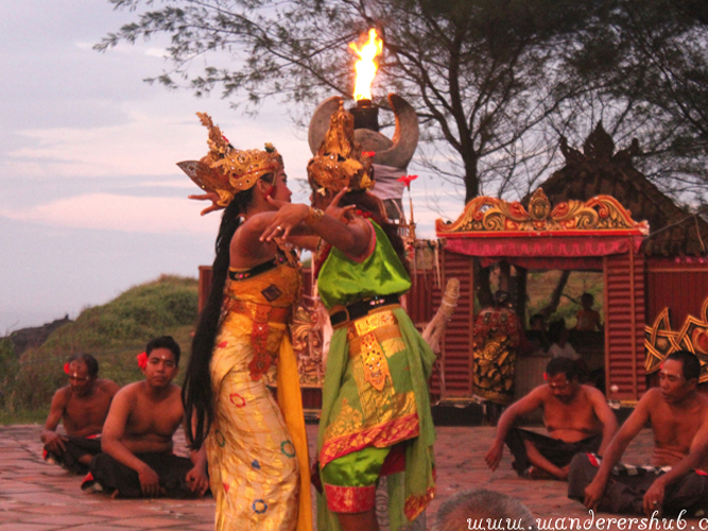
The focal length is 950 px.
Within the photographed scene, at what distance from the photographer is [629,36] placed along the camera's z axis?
12.3 meters

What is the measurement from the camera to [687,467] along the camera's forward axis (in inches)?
225

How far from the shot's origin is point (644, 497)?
5.65m

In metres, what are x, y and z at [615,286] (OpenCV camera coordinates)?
(3.12, 0.25, 11.46)

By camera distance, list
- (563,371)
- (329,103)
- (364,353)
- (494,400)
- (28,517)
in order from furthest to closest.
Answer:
(494,400), (329,103), (563,371), (28,517), (364,353)

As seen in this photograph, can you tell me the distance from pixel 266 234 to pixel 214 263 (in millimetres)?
686

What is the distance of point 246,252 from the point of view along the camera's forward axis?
12.6 ft

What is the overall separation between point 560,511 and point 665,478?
0.69 m

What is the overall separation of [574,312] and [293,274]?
1769 cm

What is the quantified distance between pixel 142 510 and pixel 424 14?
9.39 m

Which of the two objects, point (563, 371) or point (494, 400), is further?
point (494, 400)

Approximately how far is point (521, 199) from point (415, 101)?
6.98 ft

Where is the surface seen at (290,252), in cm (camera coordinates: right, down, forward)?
(-27, -6, 406)

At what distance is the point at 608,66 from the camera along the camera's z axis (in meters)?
12.7

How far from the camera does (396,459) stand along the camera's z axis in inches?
152

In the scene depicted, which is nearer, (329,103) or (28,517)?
(28,517)

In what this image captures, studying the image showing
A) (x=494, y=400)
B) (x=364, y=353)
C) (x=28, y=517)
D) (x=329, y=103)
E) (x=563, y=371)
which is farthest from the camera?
(x=494, y=400)

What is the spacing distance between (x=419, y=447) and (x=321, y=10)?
36.5 feet

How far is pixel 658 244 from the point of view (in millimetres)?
11975

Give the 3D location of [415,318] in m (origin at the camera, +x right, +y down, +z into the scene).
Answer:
(0.82, 0.70, 12.65)

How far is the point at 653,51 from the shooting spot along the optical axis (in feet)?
39.6

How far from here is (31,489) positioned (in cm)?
659

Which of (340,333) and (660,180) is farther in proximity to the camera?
(660,180)
